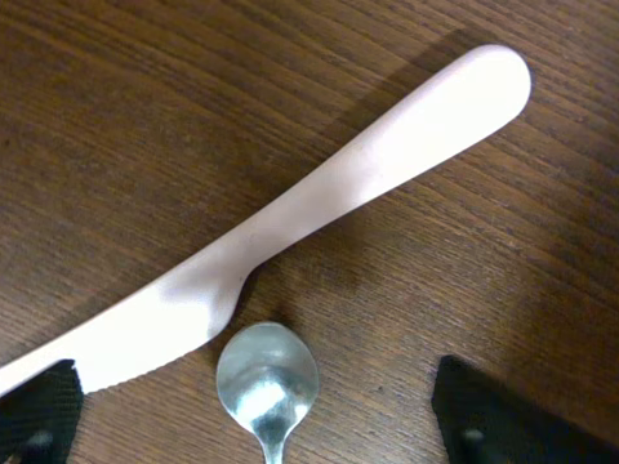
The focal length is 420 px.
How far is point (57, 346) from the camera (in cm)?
12.2
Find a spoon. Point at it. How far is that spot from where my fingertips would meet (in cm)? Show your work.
Where the fingertips would meet: pixel (257, 381), depth ≈ 9.5 cm
Spoon: pixel (266, 369), depth ≈ 10.8 cm
Ahead = object depth - fingertip depth = 10.8 - 9.5 = 1.3 cm
Right of the fingertips ≈ 0.2 cm
Down from the fingertips ≈ 0.2 cm
Distance = √(ahead² + right² + down²) = √(1.3² + 0.2² + 0.2²) = 1.3 cm
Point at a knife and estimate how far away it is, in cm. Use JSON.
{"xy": [467, 102], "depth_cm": 11.7}
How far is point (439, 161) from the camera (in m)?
0.120
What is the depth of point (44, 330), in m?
0.122
